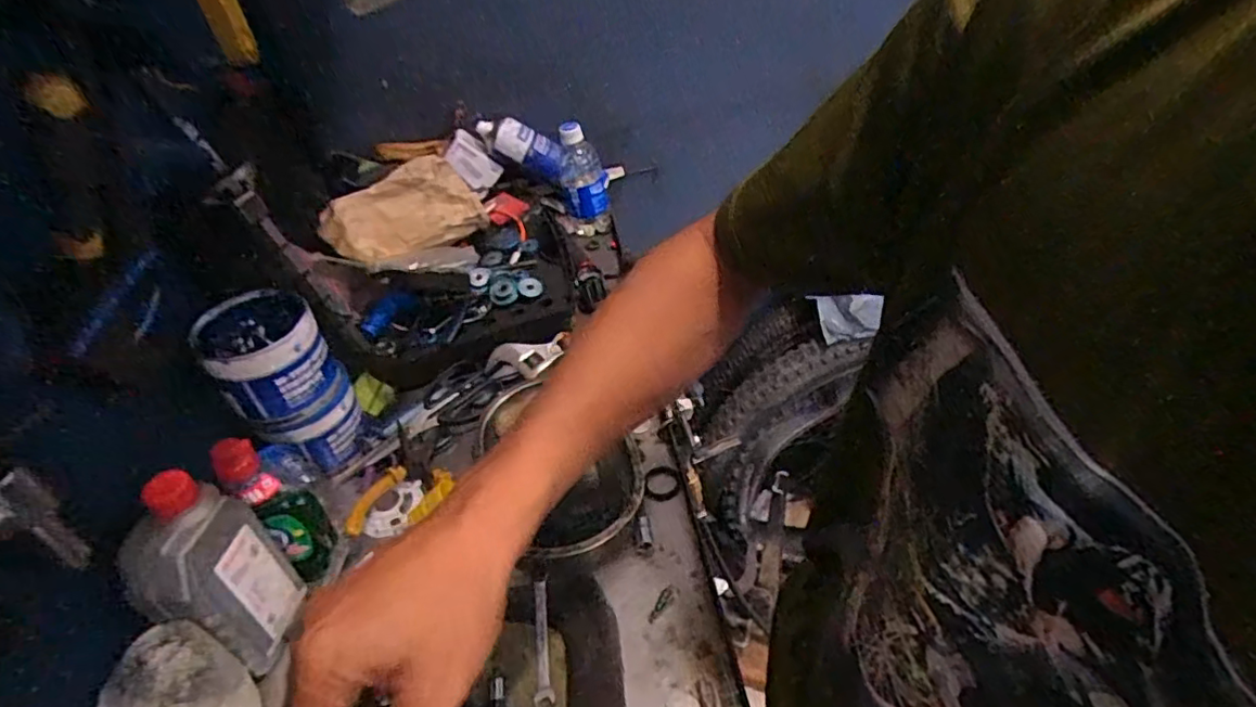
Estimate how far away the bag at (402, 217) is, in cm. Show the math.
Edge pixels: (335, 250), (468, 184)
True size ≈ 19.4 cm
Size in pixels = √((468 − 335)² + (250 − 184)²) = 148 px
Focal length ≈ 640 px
Depth = focal length × true size ÷ size in pixels = 640 × 19.4 ÷ 148 = 83.9 cm
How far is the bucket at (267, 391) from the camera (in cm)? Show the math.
Edge pixels: (232, 297), (336, 471)
True size ≈ 20.1 cm
Size in pixels = √((336 − 232)² + (471 − 297)²) = 203 px
Depth = focal length × true size ÷ size in pixels = 640 × 20.1 ÷ 203 = 63.4 cm
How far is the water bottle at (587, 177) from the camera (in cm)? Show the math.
Edge pixels: (566, 121), (601, 232)
True size ≈ 17.1 cm
Size in pixels = √((601 − 566)² + (232 − 121)²) = 116 px
Depth = focal length × true size ÷ size in pixels = 640 × 17.1 ÷ 116 = 94.3 cm
